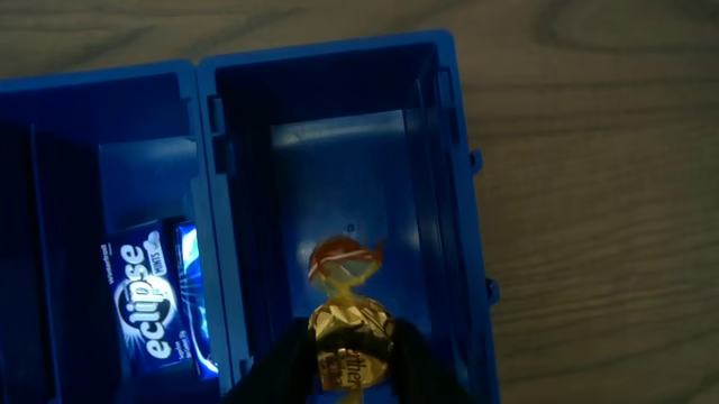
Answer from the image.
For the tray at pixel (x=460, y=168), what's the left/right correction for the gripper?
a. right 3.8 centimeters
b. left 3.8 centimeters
a
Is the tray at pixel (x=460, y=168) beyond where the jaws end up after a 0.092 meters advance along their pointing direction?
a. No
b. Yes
a
